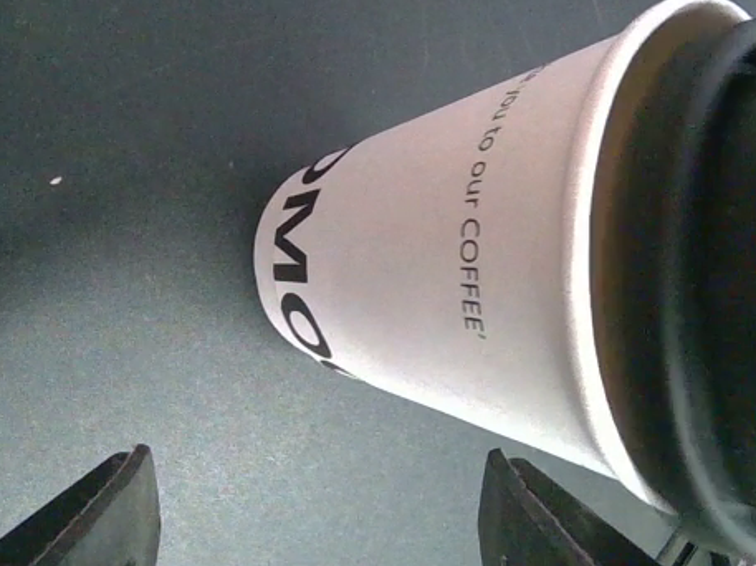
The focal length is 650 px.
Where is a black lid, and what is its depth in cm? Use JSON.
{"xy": [732, 196], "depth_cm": 8.5}
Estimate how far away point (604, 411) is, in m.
0.090
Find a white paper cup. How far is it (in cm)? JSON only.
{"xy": [422, 257], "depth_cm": 11.6}
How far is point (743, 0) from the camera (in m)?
0.367
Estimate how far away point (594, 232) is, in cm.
8.8
